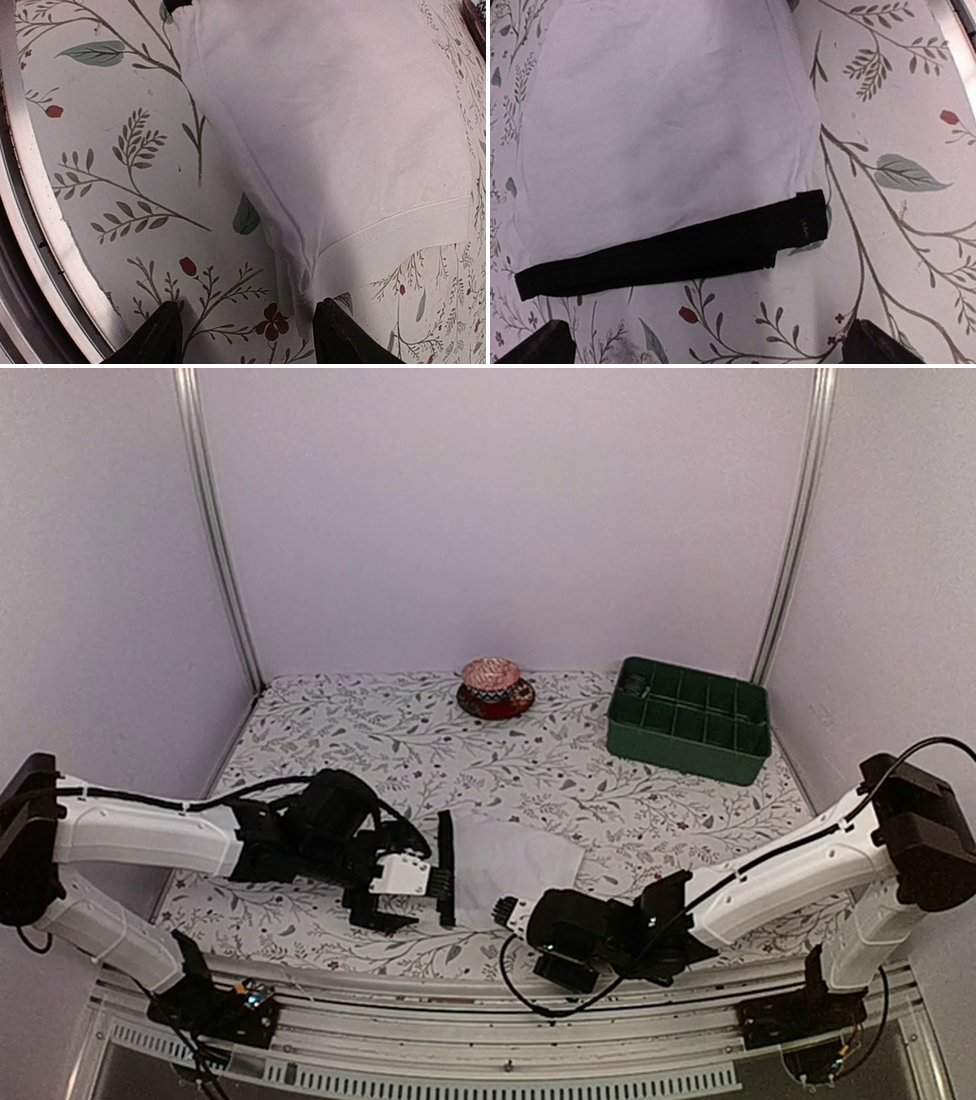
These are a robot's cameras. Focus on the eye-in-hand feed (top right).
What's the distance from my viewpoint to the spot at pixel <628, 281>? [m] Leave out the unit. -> 0.167
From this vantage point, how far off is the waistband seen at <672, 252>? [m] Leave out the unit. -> 0.152
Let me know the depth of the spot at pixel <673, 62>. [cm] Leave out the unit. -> 17.2
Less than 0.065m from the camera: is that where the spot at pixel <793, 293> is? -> no
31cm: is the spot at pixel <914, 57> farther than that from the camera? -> no
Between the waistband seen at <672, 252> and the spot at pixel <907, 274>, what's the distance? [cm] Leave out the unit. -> 10.6
